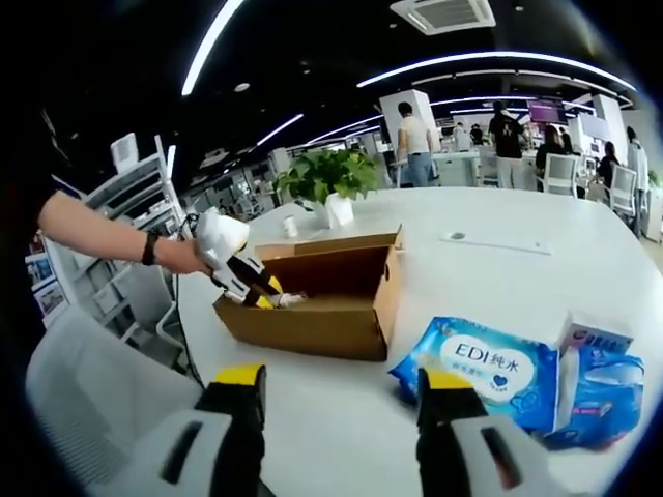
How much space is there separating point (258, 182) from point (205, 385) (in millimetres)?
5850

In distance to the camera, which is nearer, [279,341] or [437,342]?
[437,342]

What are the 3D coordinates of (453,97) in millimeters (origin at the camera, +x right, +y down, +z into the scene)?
(3072, -4633, 4044)

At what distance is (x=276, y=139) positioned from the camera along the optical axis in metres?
5.102

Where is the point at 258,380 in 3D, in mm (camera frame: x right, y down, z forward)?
(-39, 53, 87)

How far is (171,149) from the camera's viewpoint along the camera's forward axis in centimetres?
265.7

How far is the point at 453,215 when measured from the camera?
2.009 feet

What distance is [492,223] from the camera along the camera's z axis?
0.496m

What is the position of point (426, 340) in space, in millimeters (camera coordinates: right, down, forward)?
(95, 82, 220)

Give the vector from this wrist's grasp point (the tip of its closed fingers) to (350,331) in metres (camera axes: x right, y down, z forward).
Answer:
(0.000, 0.021, 0.119)

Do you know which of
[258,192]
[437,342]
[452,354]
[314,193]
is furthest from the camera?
[258,192]

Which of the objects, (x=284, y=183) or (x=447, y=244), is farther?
(x=284, y=183)

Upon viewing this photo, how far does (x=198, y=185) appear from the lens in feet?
15.406

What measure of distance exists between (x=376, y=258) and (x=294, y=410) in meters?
0.260

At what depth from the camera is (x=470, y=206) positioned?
648mm

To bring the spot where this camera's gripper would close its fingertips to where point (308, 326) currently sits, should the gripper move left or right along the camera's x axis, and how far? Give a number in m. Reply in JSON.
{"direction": "left", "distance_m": 0.053}

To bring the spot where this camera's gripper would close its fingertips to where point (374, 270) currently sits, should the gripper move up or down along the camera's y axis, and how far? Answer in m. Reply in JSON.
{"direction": "up", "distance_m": 0.048}

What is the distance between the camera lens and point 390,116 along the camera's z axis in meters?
4.601

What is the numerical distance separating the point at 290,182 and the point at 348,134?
5630 mm

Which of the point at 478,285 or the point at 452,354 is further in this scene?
the point at 478,285

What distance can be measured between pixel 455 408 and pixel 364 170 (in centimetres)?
74.5

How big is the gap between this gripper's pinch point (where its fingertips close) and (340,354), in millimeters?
165

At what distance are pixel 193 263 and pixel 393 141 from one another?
5.953 metres

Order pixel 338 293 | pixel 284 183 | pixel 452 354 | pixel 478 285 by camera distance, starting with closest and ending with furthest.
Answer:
pixel 452 354 < pixel 478 285 < pixel 338 293 < pixel 284 183

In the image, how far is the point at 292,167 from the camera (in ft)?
2.226

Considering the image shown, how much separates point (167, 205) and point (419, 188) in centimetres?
217.6

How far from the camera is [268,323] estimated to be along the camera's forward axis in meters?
0.298
